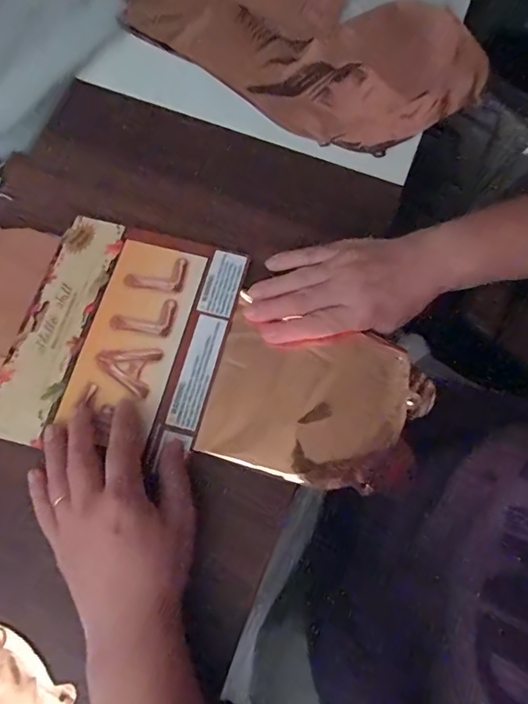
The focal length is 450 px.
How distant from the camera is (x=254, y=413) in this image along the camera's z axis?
1.158 ft

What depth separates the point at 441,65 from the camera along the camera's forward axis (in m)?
0.434

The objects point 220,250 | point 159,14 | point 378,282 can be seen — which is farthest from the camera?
point 159,14

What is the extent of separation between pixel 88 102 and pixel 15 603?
436 millimetres

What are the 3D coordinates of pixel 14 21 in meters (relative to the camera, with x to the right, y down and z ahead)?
(-0.259, -0.347, 0.448)

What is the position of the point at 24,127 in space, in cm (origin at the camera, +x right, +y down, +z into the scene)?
(-23.1, -22.0, 42.4)

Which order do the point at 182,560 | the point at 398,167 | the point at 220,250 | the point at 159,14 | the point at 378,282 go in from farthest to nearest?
the point at 159,14, the point at 398,167, the point at 220,250, the point at 378,282, the point at 182,560

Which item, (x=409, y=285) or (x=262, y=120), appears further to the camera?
(x=262, y=120)

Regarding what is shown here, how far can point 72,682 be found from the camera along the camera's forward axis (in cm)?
30.2

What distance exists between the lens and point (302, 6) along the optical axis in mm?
462

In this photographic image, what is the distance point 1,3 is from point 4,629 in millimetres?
568

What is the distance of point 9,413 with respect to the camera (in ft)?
1.149

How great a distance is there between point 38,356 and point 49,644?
0.198 metres

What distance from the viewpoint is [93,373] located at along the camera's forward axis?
1.162ft

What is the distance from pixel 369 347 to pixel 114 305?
0.211 metres

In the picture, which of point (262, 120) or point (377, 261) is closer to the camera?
point (377, 261)

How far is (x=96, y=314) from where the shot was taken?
369 millimetres

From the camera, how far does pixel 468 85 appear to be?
432 millimetres

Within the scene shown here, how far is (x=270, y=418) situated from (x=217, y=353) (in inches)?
2.62

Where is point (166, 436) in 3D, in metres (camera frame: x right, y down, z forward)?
(-0.071, 0.060, 0.336)

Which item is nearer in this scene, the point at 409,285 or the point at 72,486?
the point at 72,486

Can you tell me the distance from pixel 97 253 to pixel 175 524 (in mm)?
229

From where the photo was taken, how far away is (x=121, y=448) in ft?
1.033
